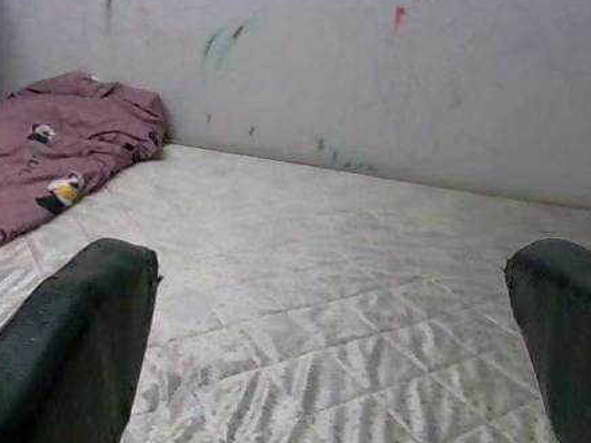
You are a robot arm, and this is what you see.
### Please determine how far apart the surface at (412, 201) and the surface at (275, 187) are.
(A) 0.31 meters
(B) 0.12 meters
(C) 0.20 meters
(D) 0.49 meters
A

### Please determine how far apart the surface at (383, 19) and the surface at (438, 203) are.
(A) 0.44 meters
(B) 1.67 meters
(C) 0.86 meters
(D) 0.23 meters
A

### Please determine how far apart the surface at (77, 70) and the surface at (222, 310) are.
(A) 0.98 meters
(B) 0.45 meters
A

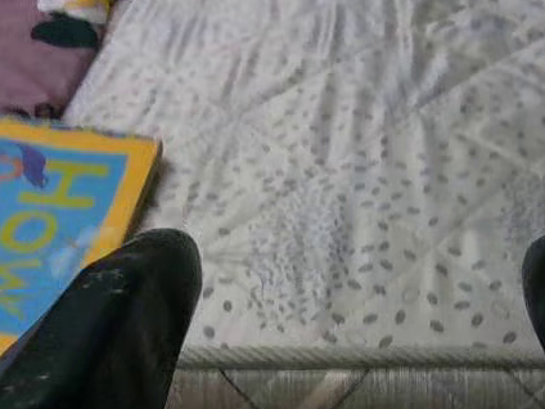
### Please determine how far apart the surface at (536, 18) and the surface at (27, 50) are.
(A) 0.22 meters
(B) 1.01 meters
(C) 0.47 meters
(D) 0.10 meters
C

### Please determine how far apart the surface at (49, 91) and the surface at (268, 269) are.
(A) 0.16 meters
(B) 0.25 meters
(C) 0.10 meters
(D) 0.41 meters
B

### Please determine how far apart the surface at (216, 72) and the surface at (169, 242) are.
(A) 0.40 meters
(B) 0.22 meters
A

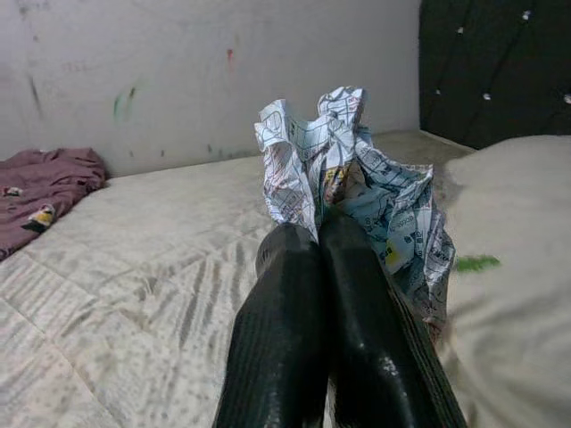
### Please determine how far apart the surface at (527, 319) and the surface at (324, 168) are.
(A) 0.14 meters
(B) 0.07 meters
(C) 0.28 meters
C

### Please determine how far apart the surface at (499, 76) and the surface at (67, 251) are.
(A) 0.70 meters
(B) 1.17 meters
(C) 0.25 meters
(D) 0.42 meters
B

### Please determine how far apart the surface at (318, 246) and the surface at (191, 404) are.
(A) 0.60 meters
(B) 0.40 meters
B

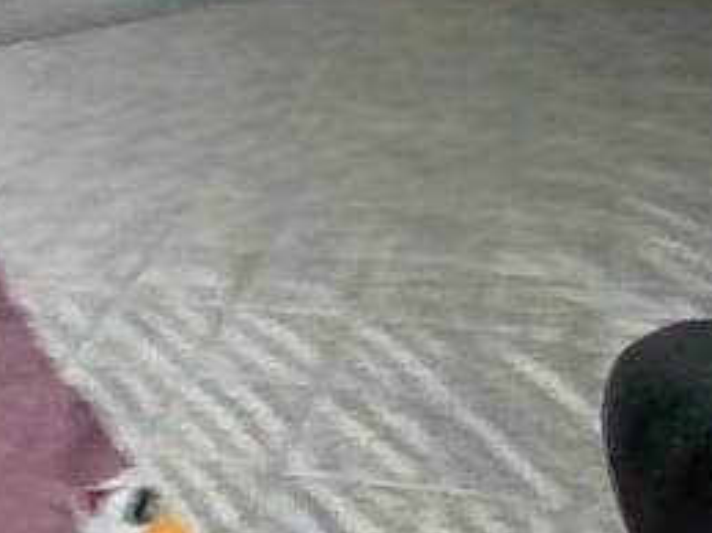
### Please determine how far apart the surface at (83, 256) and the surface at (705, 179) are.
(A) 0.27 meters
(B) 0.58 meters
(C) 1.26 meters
B

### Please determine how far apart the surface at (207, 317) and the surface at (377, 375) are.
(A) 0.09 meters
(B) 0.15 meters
B

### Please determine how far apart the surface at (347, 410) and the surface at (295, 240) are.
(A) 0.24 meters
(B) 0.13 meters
A

